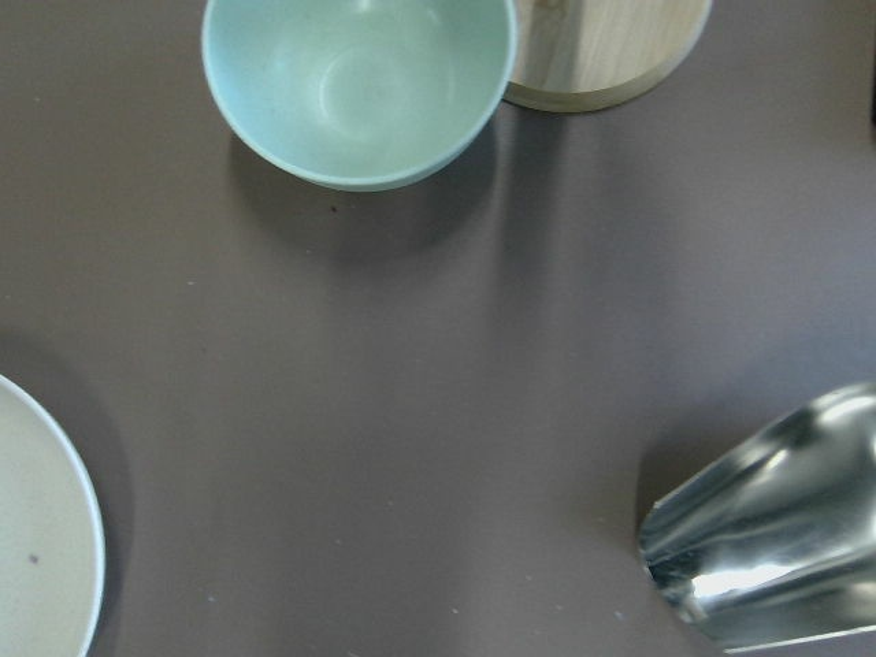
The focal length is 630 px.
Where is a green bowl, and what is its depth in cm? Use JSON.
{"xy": [357, 95], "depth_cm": 31.6}
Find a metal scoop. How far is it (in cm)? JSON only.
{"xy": [758, 550], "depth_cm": 27.4}
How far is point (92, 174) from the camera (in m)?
0.32
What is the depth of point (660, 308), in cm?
30.5
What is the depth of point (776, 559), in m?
0.27
